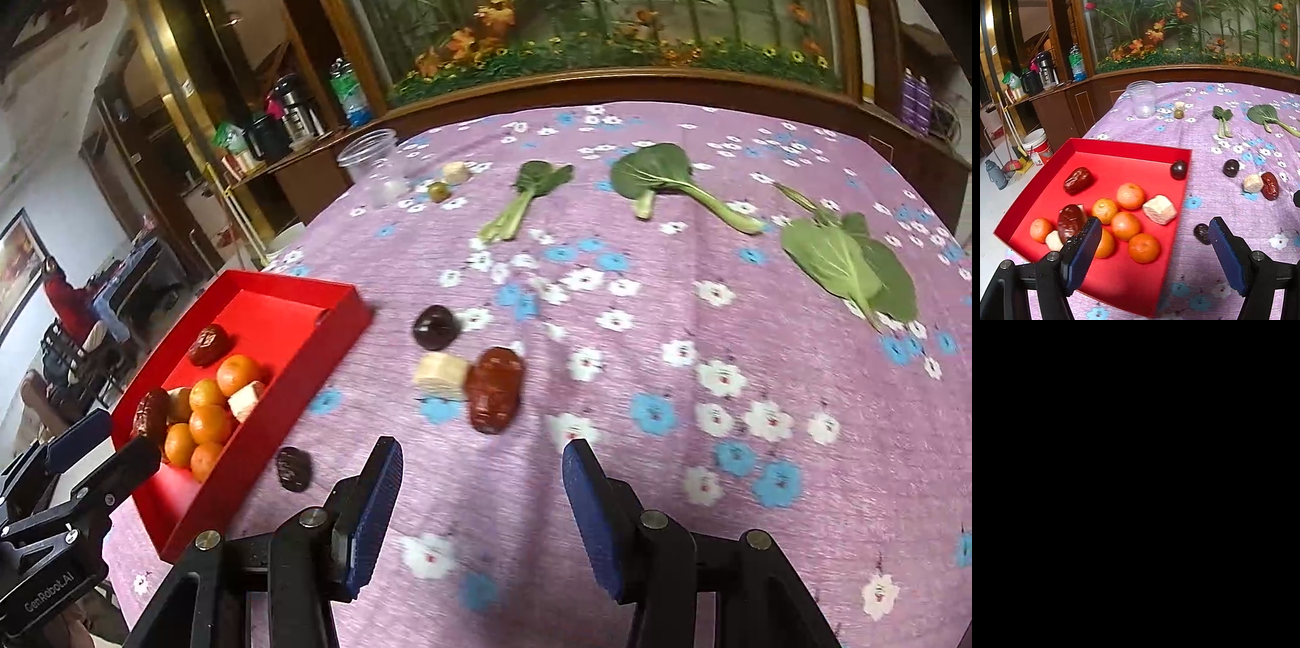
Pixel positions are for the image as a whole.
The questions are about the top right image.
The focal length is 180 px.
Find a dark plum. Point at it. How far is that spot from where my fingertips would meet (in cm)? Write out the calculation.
Where the fingertips would meet: pixel (1155, 218), depth ~ 13.1 cm
Dark plum: pixel (1179, 169), depth ~ 26.1 cm
Forward = object depth - fingertip depth = 26.1 - 13.1 = 13.0 cm
Right of the fingertips ~ 3.4 cm
Down from the fingertips ~ -3.7 cm
Distance = sqrt(forward**2 + right**2 + down**2) = sqrt(13.0**2 + 3.4**2 + (-3.7)**2) = 13.9 cm
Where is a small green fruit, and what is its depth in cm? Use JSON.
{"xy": [1179, 113], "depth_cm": 42.4}
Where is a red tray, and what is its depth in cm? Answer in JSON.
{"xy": [1110, 278], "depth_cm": 16.5}
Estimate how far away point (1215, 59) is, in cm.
112.3
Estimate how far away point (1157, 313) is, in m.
0.137
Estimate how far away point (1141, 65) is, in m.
1.216
